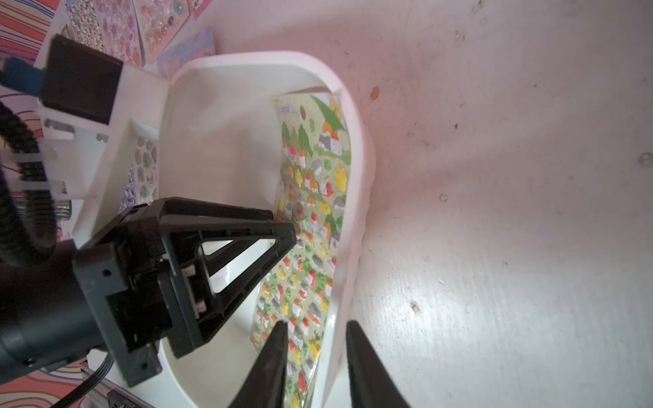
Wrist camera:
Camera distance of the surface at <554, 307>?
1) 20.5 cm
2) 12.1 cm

2

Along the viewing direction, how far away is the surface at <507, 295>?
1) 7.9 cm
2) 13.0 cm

2

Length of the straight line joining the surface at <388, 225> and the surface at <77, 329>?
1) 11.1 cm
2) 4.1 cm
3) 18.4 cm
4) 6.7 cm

3

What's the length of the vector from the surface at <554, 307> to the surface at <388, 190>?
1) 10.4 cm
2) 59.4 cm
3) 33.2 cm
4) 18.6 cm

1

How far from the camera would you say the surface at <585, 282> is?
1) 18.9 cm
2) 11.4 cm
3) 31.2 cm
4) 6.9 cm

2

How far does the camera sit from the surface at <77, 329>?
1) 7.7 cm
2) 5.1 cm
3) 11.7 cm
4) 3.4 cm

3

